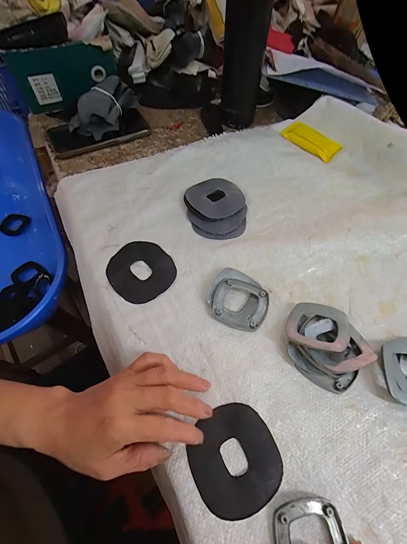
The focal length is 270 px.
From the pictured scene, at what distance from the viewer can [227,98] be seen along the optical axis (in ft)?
1.60

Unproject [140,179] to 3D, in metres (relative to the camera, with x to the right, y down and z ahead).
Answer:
(-0.099, -0.145, 0.426)

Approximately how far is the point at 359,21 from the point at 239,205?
51.3cm

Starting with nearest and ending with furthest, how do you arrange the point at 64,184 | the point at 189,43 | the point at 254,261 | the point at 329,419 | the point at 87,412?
the point at 87,412, the point at 329,419, the point at 254,261, the point at 64,184, the point at 189,43

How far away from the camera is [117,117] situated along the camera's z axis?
0.48 meters

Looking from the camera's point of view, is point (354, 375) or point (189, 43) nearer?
point (354, 375)

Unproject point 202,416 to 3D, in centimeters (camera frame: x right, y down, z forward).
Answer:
(-0.1, 12.9, 24.3)

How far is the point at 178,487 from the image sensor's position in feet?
0.77

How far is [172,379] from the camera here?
9.70 inches

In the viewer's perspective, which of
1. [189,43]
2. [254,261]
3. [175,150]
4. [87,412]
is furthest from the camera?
[189,43]

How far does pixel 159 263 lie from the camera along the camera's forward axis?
34.3 centimetres

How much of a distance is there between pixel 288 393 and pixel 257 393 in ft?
0.10

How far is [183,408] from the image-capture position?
23.6 cm

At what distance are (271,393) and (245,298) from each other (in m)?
0.11

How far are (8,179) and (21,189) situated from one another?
0.04 meters

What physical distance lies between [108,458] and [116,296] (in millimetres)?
159

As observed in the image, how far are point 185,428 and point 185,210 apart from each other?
27.5 cm

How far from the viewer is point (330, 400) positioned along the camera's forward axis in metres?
0.27

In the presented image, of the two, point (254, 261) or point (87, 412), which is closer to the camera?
point (87, 412)

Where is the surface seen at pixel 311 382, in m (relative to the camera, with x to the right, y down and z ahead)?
(0.112, 0.114, 0.282)

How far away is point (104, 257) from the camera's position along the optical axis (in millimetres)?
345

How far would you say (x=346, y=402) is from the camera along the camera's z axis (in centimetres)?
27.2

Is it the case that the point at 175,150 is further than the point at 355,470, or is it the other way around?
the point at 175,150
